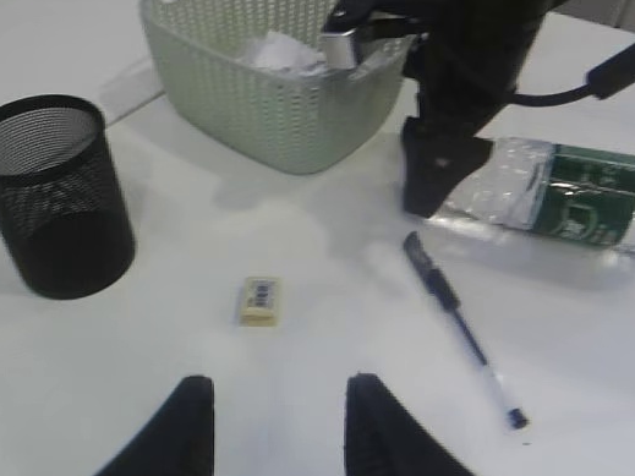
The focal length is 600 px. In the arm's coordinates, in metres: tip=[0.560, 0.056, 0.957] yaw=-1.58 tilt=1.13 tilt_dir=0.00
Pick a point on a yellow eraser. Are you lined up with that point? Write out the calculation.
Yellow eraser: pixel (259, 301)
Where the gripper would land, going straight down: below the picture
Error right in the picture ≈ -0.011 m
Error up in the picture ≈ 0.182 m
Picture right, in the arm's axes = (cos(yaw), sin(yaw)) = (cos(-1.58), sin(-1.58)) = (-0.009, -1.000)
Picture up, in the arm's axes = (-sin(yaw), cos(yaw)) = (1.000, -0.009)
Move = error right × picture right + error up × picture up = -0.011 × (-0.009, -1.000) + 0.182 × (1.000, -0.009) = (0.182, 0.009) m
Goal = tip + move = (0.560, 0.056) + (0.182, 0.009) = (0.742, 0.065) m
Length of the move = √(0.182² + 0.009²) = 0.182 m
Lined up (within 0.02 m)? 0.182 ≥ 0.02, so no
